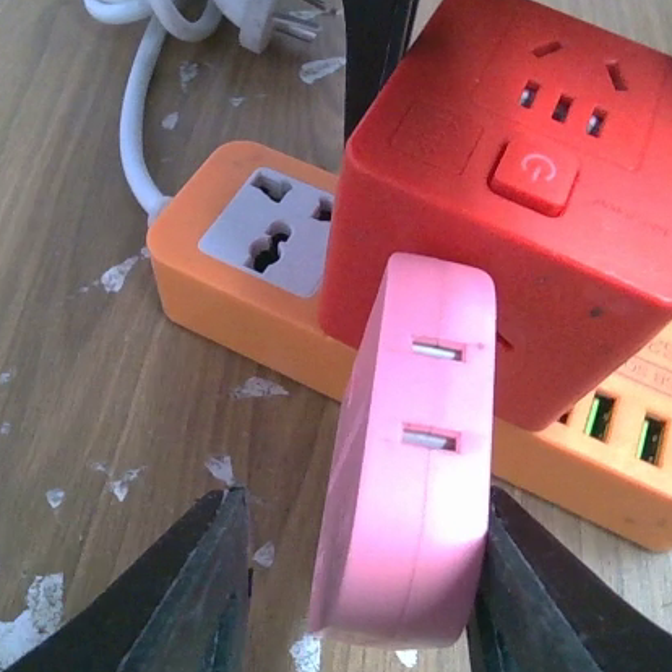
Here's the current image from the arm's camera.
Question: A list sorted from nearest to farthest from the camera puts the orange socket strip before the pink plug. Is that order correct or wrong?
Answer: Wrong

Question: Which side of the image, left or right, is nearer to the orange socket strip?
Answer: Right

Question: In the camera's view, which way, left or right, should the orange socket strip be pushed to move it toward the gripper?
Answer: Left

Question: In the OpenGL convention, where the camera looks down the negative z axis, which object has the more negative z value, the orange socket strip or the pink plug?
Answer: The orange socket strip

